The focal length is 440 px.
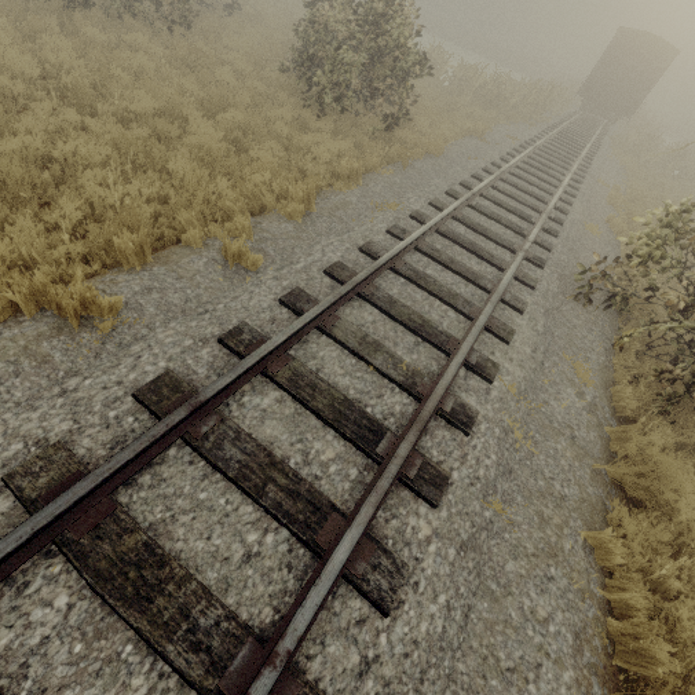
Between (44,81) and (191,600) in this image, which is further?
(44,81)

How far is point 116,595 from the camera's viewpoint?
2597 millimetres

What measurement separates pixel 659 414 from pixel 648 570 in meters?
2.87

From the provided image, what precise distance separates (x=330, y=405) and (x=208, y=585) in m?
1.78

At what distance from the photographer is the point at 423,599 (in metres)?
3.32

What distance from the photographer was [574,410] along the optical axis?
19.3ft

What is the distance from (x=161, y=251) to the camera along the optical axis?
5.64 metres

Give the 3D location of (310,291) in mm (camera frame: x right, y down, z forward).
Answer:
(-470, -715, 5369)

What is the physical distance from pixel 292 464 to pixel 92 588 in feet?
5.10

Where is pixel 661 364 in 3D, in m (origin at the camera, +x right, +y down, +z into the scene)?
(5.19, 0.23, 7.67)

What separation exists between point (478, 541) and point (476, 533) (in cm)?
6

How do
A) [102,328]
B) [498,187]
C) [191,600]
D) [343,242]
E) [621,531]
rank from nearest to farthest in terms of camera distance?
[191,600], [102,328], [621,531], [343,242], [498,187]

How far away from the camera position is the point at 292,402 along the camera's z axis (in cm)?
410

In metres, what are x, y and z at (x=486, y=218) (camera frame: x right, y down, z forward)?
(2.91, -2.77, 9.30)

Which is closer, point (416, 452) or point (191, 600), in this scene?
point (191, 600)

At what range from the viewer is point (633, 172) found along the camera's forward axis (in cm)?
2071

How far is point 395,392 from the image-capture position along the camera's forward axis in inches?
184

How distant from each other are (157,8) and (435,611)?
1596 centimetres

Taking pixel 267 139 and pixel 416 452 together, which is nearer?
pixel 416 452

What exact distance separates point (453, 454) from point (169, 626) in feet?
9.05

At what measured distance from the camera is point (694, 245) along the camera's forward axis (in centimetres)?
692

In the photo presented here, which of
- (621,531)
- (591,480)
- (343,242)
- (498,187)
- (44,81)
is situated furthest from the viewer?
(498,187)

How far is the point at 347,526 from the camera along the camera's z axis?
3389 mm
